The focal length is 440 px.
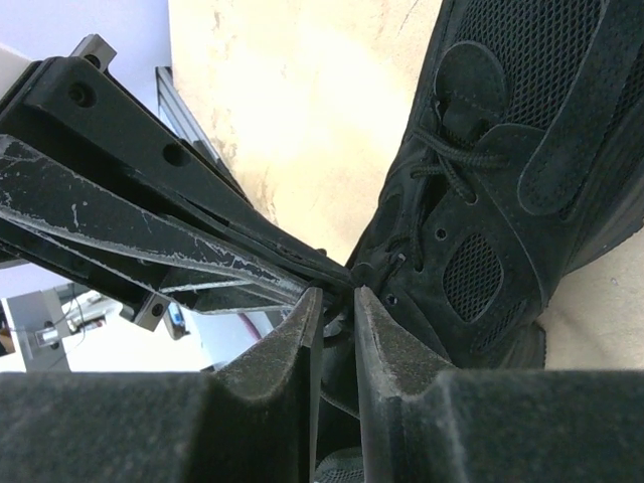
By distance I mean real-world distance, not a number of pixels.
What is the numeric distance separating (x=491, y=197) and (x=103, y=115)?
0.410ft

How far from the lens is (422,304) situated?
153 millimetres

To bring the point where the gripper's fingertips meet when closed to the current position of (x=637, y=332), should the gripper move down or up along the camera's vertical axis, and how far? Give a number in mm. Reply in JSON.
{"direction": "down", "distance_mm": 20}

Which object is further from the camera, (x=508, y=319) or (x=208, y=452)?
(x=508, y=319)

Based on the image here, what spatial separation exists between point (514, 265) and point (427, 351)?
65 mm

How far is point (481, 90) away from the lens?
0.431 ft

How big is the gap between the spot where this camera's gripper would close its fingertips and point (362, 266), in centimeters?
2.5

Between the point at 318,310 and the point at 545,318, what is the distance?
0.146 m

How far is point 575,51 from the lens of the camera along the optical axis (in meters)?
0.110

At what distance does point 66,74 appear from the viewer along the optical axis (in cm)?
13.7

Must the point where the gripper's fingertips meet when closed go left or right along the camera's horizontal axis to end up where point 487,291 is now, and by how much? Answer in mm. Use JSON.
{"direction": "right", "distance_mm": 50}

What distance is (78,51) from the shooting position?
15.5 centimetres

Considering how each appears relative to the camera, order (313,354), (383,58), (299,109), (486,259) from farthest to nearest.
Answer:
(299,109) → (383,58) → (486,259) → (313,354)

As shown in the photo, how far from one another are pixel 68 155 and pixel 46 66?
0.093 feet

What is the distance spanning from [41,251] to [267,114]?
300mm

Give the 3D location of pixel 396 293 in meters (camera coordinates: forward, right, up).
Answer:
(0.159, 0.028, -0.019)

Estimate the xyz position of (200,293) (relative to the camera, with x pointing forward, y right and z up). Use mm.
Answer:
(198, -54, -23)

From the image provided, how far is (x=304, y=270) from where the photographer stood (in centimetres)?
15.6

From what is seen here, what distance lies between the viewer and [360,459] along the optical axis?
0.201 metres

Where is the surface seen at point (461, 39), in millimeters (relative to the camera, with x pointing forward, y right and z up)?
(133, 43, 62)

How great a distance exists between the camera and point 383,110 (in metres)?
0.276

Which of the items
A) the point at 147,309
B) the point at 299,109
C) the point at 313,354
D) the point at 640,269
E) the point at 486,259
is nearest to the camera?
the point at 313,354

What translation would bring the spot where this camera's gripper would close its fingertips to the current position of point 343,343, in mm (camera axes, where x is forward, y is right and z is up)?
(19, 3, -22)

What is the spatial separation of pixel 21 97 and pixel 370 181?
0.691 ft

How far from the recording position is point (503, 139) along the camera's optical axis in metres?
0.127

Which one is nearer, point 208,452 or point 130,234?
point 208,452

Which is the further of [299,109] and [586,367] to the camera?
[299,109]
